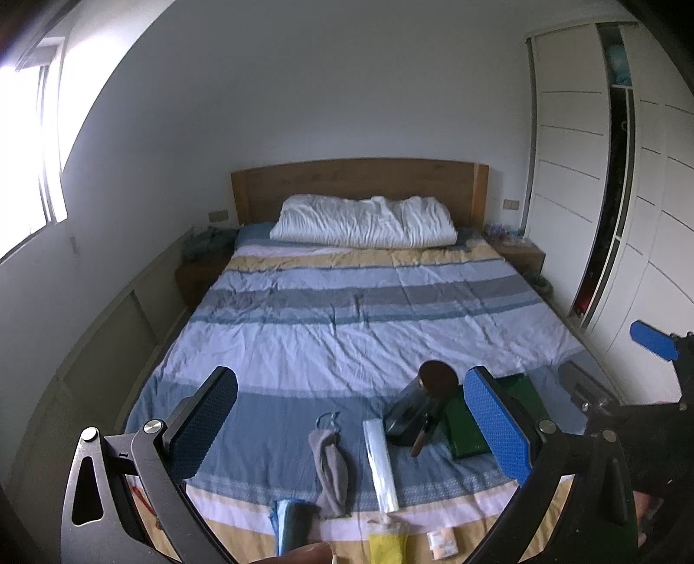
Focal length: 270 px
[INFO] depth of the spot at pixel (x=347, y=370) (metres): 0.81
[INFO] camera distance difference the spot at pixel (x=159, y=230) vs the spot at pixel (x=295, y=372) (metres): 0.72
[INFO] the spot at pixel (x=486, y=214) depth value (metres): 1.93
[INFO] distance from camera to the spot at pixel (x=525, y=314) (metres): 0.96
